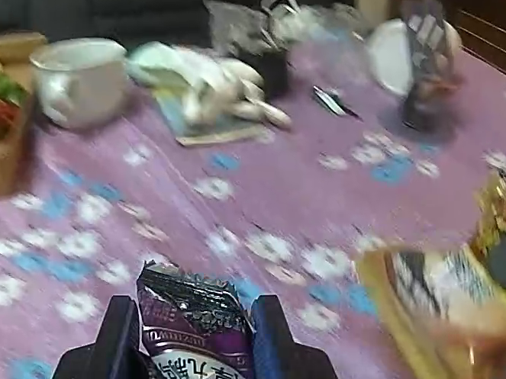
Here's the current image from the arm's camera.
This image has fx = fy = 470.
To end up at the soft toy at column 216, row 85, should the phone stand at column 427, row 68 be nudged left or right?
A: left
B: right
A
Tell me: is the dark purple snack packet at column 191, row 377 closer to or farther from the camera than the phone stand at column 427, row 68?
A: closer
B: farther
A
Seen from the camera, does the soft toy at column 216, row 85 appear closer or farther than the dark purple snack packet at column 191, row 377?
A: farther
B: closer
A
